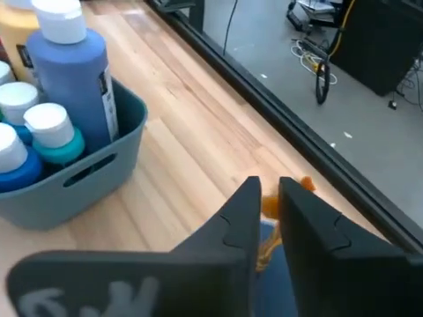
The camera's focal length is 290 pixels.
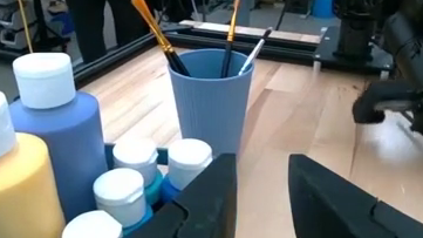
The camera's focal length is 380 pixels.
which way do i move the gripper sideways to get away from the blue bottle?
Right.
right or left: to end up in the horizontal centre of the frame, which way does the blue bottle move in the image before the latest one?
Right.
